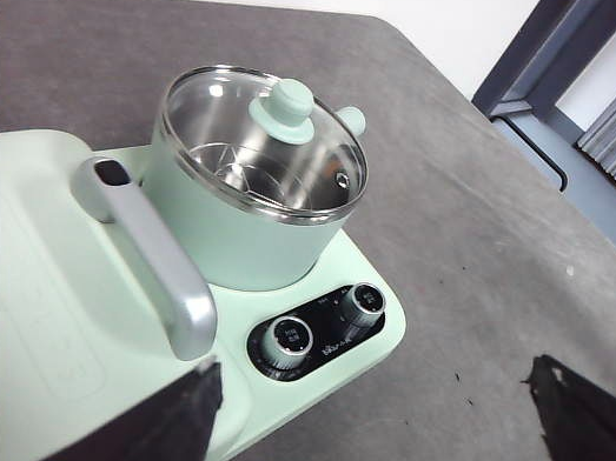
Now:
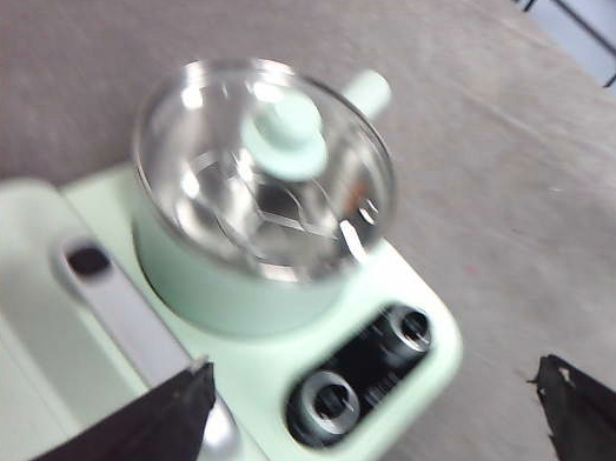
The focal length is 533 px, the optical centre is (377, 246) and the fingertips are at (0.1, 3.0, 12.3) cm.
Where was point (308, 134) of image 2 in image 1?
[304, 112]
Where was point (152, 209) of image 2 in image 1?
[171, 150]
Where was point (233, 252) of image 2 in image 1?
[231, 190]
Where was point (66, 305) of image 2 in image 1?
[82, 219]
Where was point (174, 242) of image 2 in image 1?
[186, 173]
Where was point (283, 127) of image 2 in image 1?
[284, 103]
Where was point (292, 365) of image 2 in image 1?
[261, 312]
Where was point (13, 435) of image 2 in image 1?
[22, 300]
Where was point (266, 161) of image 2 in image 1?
[267, 128]
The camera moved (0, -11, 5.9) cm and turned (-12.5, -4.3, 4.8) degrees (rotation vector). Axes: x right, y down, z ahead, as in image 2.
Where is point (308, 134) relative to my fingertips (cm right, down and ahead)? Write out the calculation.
Match in image 1: (304, 112)
Lens distortion: small
With the camera's turn undone = (304, 112) rotated by (12.5, 4.3, -4.8) degrees = (323, -13)
Parallax in y = -13 - 134 = -147 px
Pixels from centre = -13 - 246 = -259 px
Depth = (focal length * move down - pixels from centre * move ahead) / parallax = (533 * (-11) - (-259) * 5.9) / (-147) = (-5863 - (-1528.1)) / (-147) = -4334.9 / (-147) = 29.5 cm
Right of the camera = (x - centre x) * depth / focal length = (308 - 377) * 29.5 / 533 = -3.8 cm
Down from the camera = (y - centre y) * depth / focal length = (134 - 246) * 29.5 / 533 = -6.2 cm
From the fingertips = (right, down, depth) - fingertips = (-3.8, -6.2, 29.5) - (0.1, 3.0, 12.3) = (-3.9, -9.2, 17.2) cm
Between the fingers? no
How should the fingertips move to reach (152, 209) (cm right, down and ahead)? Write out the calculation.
Match in image 1: (171, 150)
Lens distortion: small
With the camera's turn undone = (171, 150) rotated by (12.5, 4.3, -4.8) degrees = (192, 45)
Parallax in y = 45 - 209 = -164 px
Pixels from centre = 45 - 246 = -201 px
Depth = (focal length * move down - pixels from centre * move ahead) / parallax = (533 * (-11) - (-201) * 5.9) / (-164) = (-5863 - (-1185.9)) / (-164) = -4677.1 / (-164) = 28.5 cm
Right of the camera: about -11.9 cm
Down from the camera: about -1.9 cm
From the fingertips = (right, down, depth) - fingertips = (-11.9, -1.9, 28.5) - (0.1, 3.0, 12.3) = (-12.0, -4.9, 16.2) cm
Between the fingers? no
